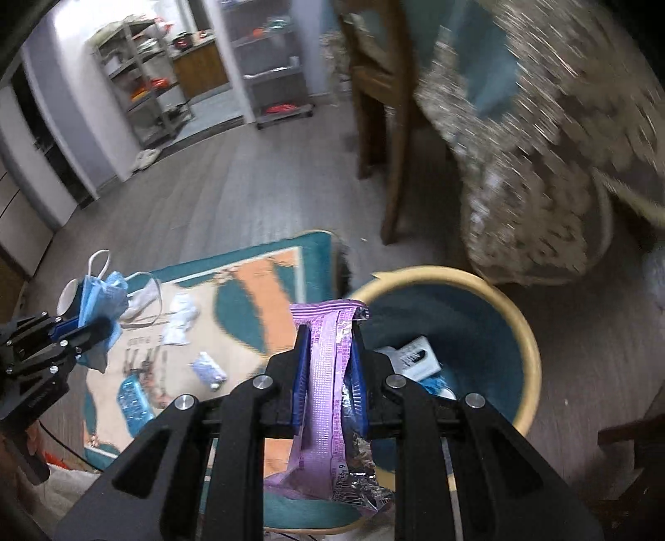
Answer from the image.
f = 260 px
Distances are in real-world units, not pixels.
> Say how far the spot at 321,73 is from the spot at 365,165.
93 cm
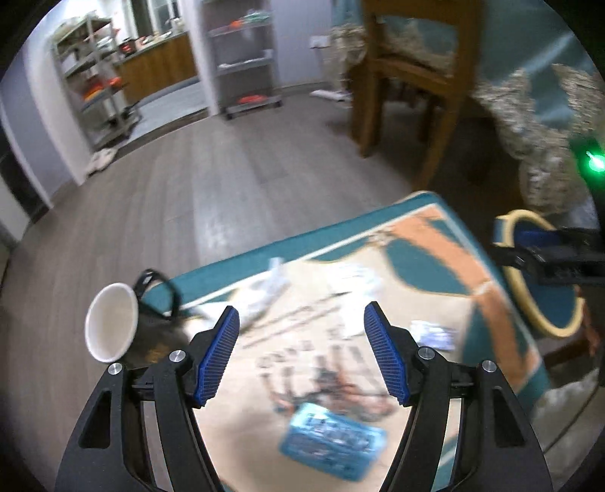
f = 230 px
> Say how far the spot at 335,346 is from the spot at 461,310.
18 cm
